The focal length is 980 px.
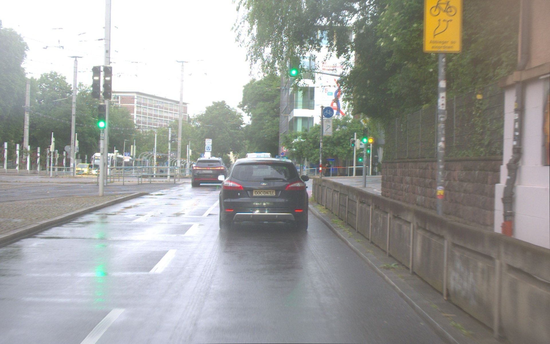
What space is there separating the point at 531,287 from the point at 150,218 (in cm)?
1801

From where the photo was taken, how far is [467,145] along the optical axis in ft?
67.1

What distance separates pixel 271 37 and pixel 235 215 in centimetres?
1333

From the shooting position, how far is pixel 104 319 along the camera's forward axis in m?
9.22

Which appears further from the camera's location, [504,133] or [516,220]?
[504,133]

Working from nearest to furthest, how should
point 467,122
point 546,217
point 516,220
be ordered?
point 546,217 < point 516,220 < point 467,122

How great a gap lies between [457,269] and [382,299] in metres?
1.31

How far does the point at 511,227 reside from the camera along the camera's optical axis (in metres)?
15.1

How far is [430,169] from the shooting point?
25210 mm

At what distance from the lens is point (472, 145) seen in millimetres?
19943

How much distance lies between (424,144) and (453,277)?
17269 mm

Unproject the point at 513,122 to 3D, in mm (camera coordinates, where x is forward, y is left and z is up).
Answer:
(15921, -3896, 742)

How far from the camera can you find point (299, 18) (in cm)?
3170

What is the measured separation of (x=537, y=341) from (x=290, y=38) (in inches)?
1008

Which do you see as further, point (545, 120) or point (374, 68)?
point (374, 68)

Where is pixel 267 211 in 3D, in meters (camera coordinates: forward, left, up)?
(18.80, 0.11, -0.82)

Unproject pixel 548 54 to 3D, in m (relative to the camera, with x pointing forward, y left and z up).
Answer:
(14.04, -3.94, 1.62)

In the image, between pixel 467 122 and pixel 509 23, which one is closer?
pixel 509 23

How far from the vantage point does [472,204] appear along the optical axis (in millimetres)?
19165

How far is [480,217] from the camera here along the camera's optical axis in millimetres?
18401

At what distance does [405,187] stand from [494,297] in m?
22.6

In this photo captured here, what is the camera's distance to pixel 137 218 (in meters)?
24.1

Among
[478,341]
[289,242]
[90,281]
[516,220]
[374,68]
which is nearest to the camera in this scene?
[478,341]
